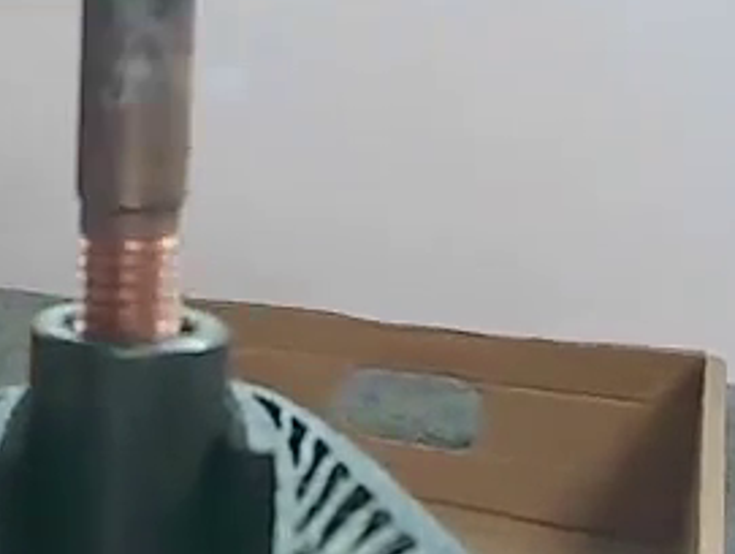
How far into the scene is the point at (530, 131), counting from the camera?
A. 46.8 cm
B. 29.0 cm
A. 46.8 cm
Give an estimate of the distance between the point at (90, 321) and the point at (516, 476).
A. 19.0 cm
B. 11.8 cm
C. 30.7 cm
C. 30.7 cm
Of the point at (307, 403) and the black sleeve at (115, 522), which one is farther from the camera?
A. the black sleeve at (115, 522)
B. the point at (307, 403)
B. the point at (307, 403)
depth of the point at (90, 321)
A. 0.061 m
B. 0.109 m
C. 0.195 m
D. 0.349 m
B. 0.109 m
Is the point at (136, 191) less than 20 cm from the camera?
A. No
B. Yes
B. Yes
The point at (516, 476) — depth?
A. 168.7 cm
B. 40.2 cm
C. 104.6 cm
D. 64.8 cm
B. 40.2 cm
